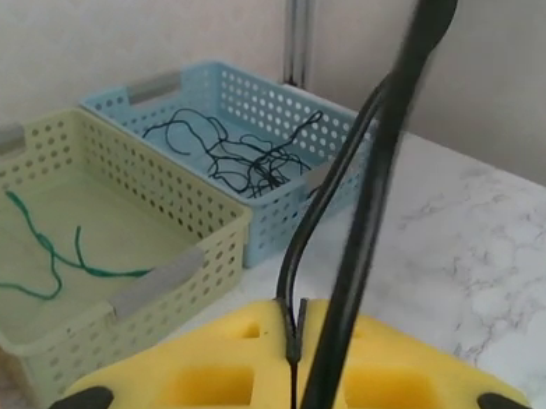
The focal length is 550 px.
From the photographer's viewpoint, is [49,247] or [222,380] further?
[49,247]

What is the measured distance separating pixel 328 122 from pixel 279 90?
0.082 metres

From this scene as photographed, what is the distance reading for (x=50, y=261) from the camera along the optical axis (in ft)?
1.704

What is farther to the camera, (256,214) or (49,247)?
(49,247)

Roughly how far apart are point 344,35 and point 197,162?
35.1 centimetres

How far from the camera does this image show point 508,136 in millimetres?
730

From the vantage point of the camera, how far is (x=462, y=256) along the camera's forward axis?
549 mm

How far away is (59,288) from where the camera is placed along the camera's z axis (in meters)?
0.487

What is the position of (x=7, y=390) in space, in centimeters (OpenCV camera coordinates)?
(-19.2, 13.4, 40.8)

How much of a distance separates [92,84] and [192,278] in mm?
340

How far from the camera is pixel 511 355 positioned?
449 mm

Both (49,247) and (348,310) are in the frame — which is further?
(49,247)

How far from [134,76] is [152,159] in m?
0.217

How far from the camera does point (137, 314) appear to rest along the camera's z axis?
0.407 m

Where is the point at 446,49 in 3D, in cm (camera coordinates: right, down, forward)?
(24.2, -21.7, 73.9)

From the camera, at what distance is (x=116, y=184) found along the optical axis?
0.602 metres

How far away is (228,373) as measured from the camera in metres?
0.074

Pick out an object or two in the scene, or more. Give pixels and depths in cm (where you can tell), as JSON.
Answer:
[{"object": "green basket", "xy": [83, 318], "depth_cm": 36.2}, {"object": "green cable", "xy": [56, 272]}, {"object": "blue basket", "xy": [277, 228], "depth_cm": 51.5}]
